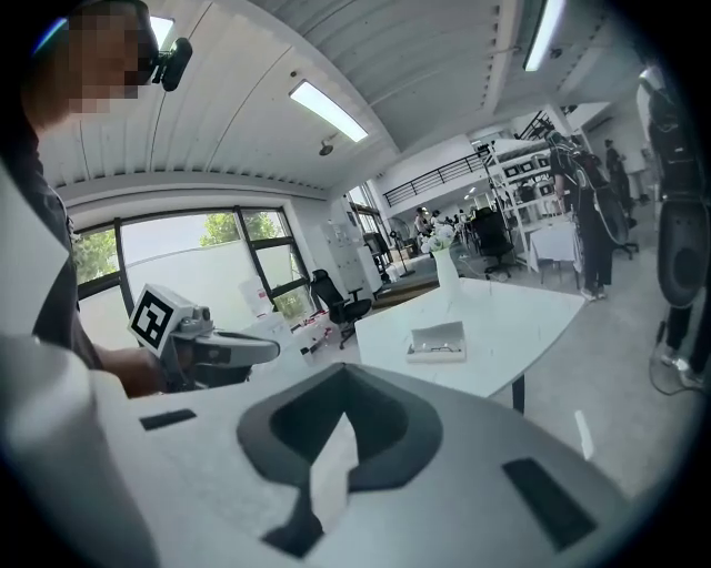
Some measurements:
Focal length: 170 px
How far is the case at x=437, y=341 from where the picture was taken? -> 0.45 metres
please estimate depth for point x=304, y=188 -> 3.11 metres
how far away is point x=229, y=276 from the camera in this shot -> 2.09 metres
Quick one: point x=256, y=188 nearer the lens than point x=366, y=262? -> yes
